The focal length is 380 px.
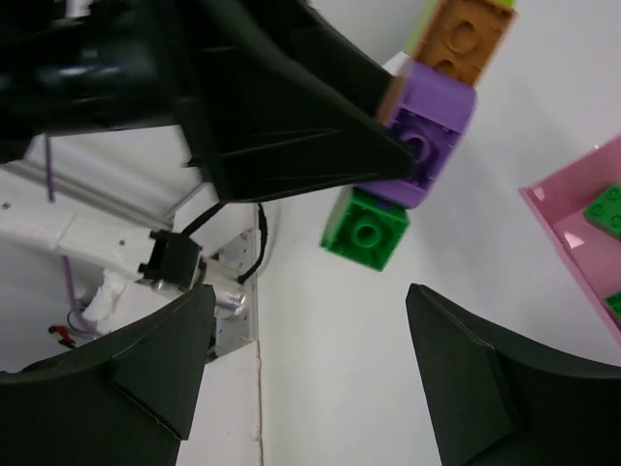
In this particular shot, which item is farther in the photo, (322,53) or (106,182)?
(106,182)

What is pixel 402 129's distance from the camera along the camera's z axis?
164 mm

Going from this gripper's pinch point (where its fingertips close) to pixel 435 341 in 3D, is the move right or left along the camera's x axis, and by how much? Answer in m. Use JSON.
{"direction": "right", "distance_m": 0.039}

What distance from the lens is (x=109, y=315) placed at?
3.062 feet

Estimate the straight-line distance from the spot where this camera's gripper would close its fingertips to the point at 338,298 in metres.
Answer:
0.328

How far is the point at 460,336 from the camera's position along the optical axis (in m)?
0.097

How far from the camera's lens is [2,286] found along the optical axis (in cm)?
122.9

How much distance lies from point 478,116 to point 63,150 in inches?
30.54

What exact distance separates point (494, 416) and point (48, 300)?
5.247 feet

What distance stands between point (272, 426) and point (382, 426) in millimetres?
158

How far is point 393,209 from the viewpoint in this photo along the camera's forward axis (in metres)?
0.184

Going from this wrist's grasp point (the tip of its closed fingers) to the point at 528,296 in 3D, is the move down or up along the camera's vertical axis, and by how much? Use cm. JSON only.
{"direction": "down", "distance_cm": 2.9}

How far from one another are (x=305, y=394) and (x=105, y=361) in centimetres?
40.6

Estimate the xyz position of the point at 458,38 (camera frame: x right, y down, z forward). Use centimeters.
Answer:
(5.7, -8.0, 15.2)

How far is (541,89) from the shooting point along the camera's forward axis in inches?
15.43

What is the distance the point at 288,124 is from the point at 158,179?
0.805m

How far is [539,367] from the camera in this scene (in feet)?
0.224

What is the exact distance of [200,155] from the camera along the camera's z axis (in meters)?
0.156

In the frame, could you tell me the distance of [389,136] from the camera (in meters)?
0.155

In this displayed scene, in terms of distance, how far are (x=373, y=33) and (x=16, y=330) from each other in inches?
63.91

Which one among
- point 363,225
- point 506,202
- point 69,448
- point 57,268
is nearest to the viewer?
point 69,448

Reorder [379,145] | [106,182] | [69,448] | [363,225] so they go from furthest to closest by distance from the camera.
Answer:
1. [106,182]
2. [363,225]
3. [379,145]
4. [69,448]

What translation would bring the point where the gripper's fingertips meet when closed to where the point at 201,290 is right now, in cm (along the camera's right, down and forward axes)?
(-3.8, -0.3, -1.3)

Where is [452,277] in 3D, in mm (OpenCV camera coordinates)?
(135, 39, 380)

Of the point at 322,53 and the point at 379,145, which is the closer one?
the point at 379,145

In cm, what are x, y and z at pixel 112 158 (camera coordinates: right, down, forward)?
(-43.7, -16.8, 80.6)

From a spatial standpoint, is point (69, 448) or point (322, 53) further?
point (322, 53)
